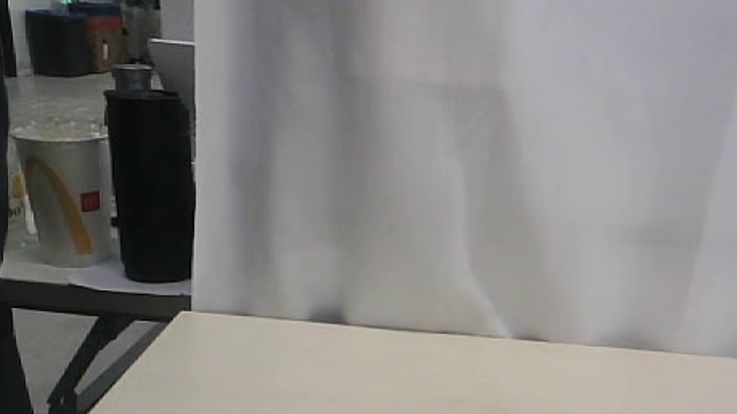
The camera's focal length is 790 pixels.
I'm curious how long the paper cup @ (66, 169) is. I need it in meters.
0.142
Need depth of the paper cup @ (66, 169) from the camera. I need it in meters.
0.770
